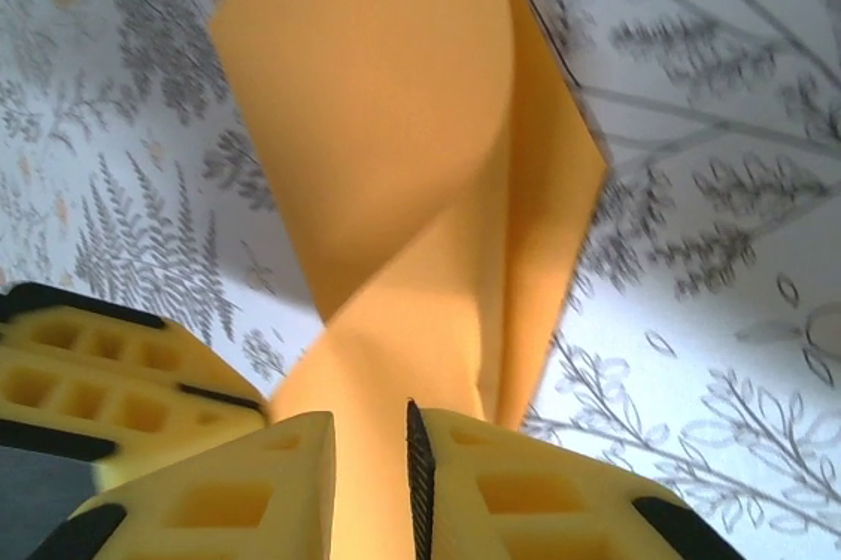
Is the orange paper sheet at <434, 166> sitting left or right of the fingertips?
My answer: right.
How far above or below the gripper's pointing line does the orange paper sheet at <434, 166> sit in the in-hand camera?
A correction of 2.3 cm up.
How far away along the pointing direction is the orange paper sheet at <434, 166> from the gripper fingertips?
6.2 cm forward.
